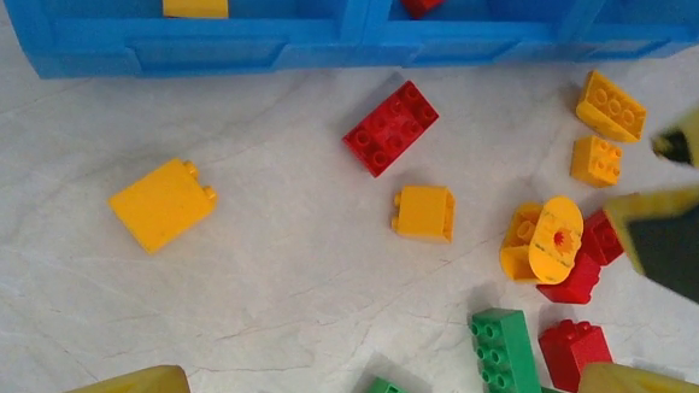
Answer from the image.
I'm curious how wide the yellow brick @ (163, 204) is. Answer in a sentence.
The yellow brick @ (163, 204) is approximately 3.9 centimeters in width.

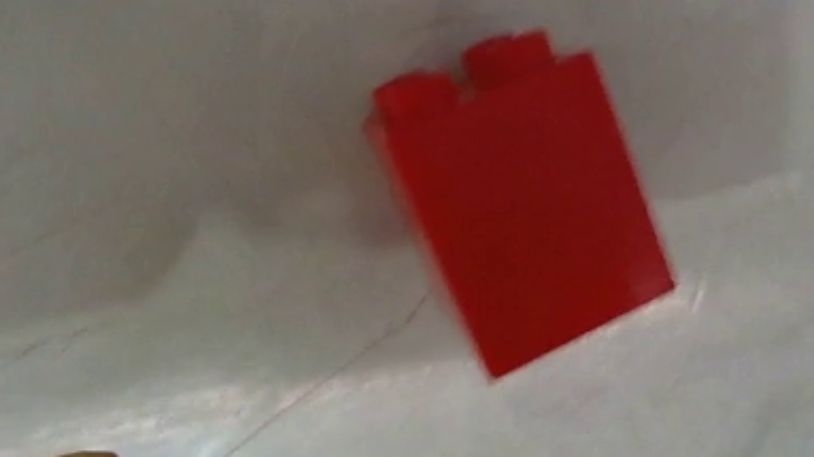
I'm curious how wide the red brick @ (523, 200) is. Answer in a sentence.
The red brick @ (523, 200) is approximately 3.2 centimeters in width.

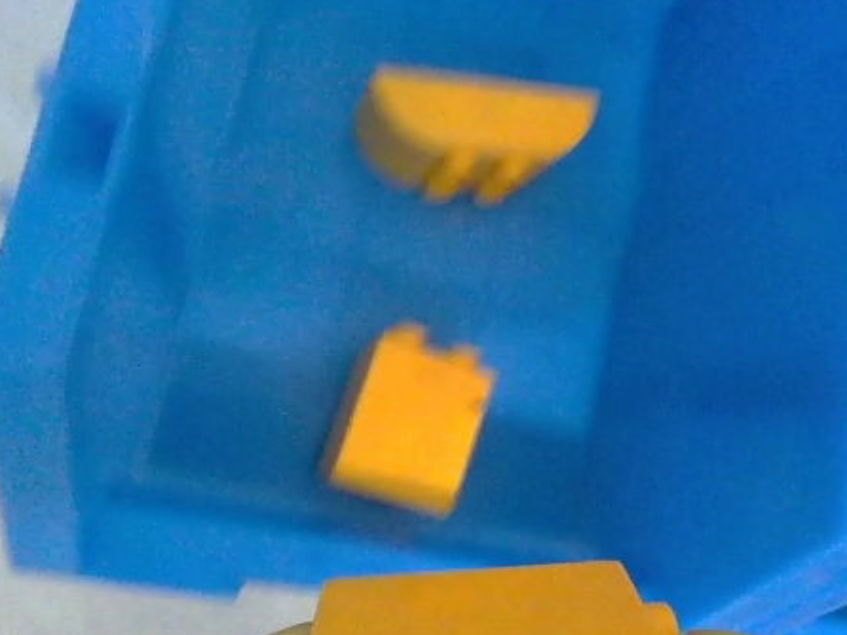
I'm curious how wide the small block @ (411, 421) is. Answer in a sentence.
The small block @ (411, 421) is approximately 3.2 centimeters in width.

